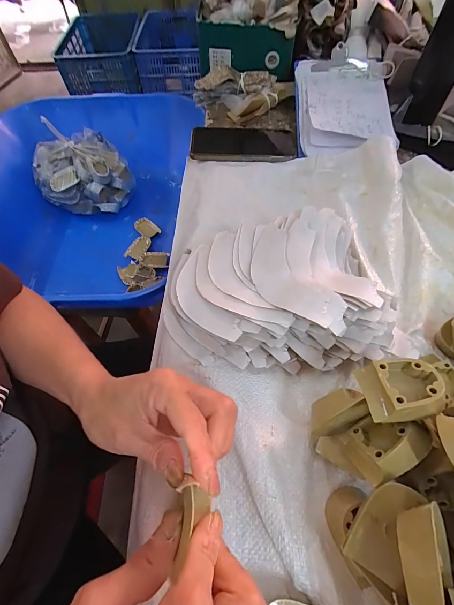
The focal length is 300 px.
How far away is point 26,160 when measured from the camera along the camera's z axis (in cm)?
71.0

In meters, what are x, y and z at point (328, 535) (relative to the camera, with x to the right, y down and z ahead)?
(0.078, 0.178, 0.229)

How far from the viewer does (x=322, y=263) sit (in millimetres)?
289

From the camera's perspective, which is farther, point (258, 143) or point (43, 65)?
point (43, 65)

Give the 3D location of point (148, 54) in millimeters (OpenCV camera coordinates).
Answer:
(-407, -1285, 1554)

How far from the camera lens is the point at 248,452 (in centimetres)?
24.5

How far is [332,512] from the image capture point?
9.07 inches

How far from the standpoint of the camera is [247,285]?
11.14 inches

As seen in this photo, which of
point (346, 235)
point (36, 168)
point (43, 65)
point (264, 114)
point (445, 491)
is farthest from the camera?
point (43, 65)

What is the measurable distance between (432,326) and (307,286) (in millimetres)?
160

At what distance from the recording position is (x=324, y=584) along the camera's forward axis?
0.685 ft

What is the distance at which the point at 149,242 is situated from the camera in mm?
686

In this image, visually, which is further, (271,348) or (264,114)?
(264,114)

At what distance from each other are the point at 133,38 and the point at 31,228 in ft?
5.174

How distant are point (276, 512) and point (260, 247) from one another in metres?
0.228

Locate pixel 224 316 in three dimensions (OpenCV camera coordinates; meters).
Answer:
(-0.003, 0.012, 0.271)

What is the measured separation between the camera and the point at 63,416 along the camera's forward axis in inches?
13.71

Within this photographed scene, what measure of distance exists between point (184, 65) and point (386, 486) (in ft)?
6.420

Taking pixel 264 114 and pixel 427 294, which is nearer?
pixel 427 294

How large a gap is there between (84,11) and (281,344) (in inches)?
97.77

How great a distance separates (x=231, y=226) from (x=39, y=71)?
100.31 inches

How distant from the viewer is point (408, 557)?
0.160 m

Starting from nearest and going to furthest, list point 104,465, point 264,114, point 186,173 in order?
point 104,465 → point 186,173 → point 264,114
